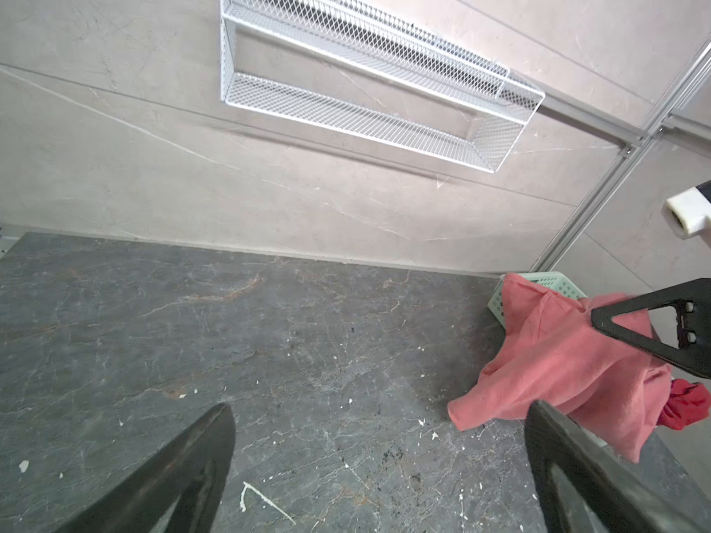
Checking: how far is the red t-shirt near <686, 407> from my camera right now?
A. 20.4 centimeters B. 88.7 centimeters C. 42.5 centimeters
C.
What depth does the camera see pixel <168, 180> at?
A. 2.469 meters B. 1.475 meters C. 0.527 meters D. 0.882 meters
C.
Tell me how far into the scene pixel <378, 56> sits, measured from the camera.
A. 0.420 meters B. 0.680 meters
A.
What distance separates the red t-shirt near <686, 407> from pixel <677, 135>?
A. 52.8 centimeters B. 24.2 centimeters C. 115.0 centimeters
A.
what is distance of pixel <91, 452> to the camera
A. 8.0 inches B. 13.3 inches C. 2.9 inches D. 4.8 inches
B.
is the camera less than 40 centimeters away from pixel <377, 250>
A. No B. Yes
A.
